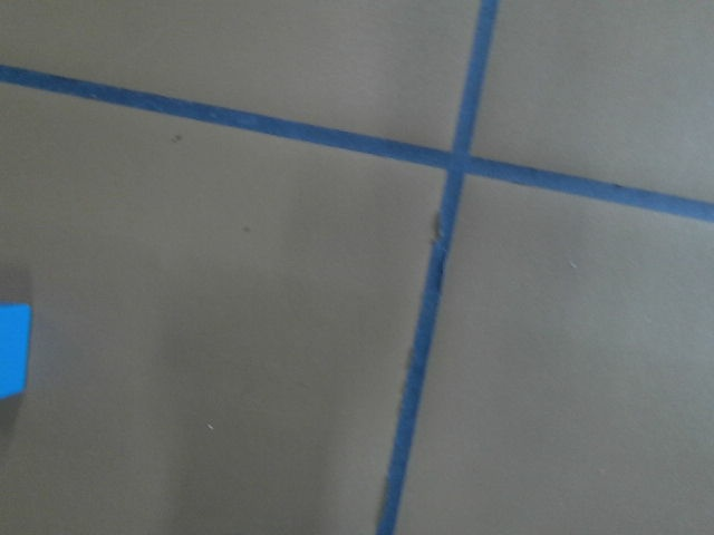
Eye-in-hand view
Operator: Estimate depth: pixel (x=22, y=329). Answer in a sentence.
Robot: The range from the camera to pixel (x=22, y=329) is 296 millimetres.
Operator: Estimate depth: pixel (x=223, y=229). Answer in a sentence.
Robot: The range from the camera to pixel (x=223, y=229) is 296 millimetres.
Operator: i need the depth for pixel (x=6, y=268)
Answer in a sentence.
Robot: The camera is separated from pixel (x=6, y=268) by 301 millimetres.
Operator: Compute the depth of pixel (x=184, y=424) in camera coordinates. Answer in a sentence.
Robot: The depth of pixel (x=184, y=424) is 296 millimetres.
